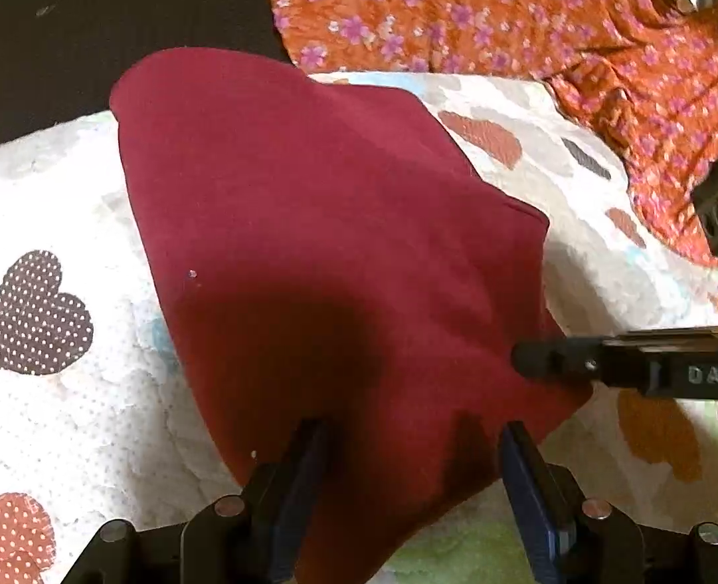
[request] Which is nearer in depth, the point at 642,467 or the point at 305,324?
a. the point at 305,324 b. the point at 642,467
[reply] a
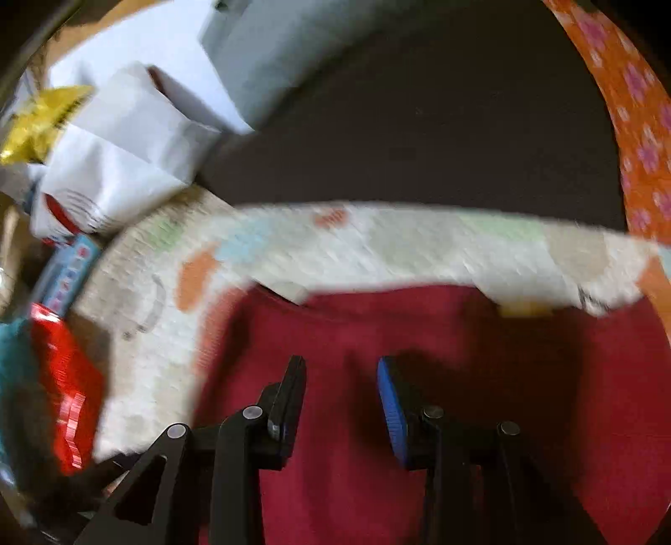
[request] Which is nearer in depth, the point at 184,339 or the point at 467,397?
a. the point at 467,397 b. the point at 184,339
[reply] a
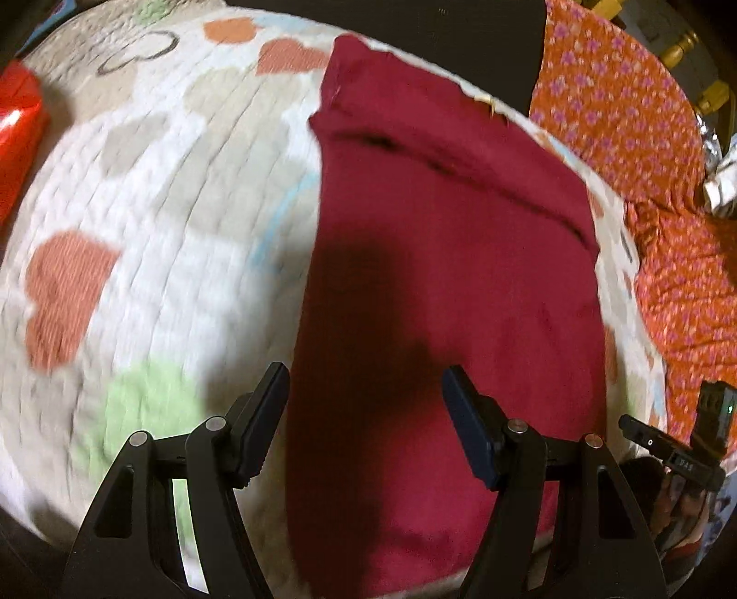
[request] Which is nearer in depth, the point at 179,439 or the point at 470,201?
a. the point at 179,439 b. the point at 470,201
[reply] a
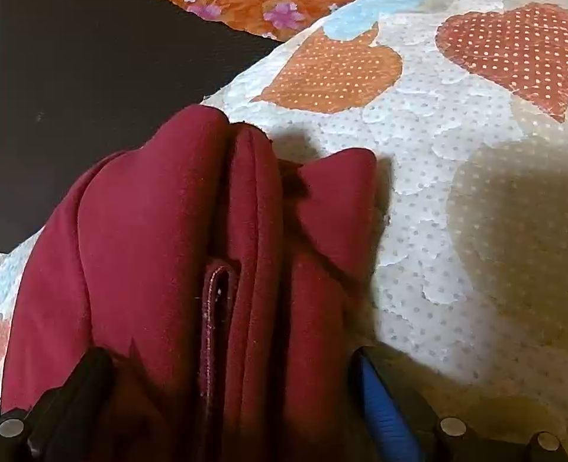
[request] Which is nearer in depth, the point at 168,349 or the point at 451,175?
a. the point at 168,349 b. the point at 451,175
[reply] a
